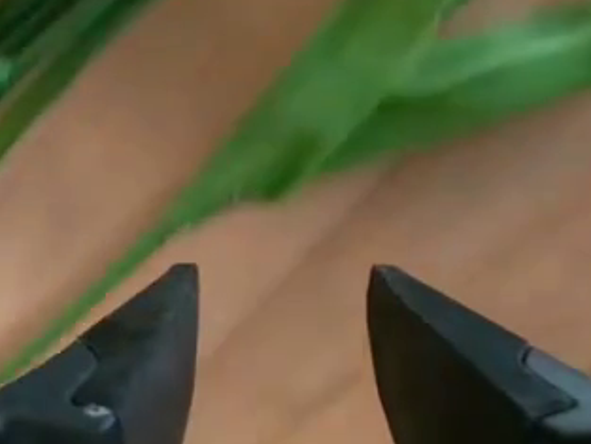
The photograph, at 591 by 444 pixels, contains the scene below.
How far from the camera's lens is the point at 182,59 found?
11.3 cm

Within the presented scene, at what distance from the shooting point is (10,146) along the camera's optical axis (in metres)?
0.123

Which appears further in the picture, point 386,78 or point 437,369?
point 386,78

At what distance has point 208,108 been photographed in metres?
0.117

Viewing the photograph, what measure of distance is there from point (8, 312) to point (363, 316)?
0.274ft

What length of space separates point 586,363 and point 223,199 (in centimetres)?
8.6

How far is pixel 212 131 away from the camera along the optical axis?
0.393ft

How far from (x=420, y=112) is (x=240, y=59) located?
0.115ft

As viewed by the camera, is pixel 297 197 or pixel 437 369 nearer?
pixel 437 369

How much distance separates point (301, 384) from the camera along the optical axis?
0.480 feet

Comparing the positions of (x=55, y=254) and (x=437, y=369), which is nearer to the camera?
(x=437, y=369)

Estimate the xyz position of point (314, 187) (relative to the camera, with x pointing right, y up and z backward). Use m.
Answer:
(0.003, 0.007, -0.124)

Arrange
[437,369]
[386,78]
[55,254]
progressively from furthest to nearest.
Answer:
[55,254], [386,78], [437,369]

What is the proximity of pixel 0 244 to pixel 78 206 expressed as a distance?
0.022m

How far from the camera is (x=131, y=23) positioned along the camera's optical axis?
0.111 m

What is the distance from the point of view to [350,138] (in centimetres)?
12.0

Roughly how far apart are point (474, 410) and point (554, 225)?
0.066 meters

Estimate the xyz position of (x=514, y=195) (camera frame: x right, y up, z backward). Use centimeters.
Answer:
(4.2, 0.5, -12.3)

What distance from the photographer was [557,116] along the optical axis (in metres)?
0.116

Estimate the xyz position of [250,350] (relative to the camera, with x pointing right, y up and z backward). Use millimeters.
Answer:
(-11, -29, -142)

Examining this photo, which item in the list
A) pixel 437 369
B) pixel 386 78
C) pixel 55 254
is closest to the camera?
pixel 437 369

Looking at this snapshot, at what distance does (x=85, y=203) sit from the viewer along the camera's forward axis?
12.8 cm
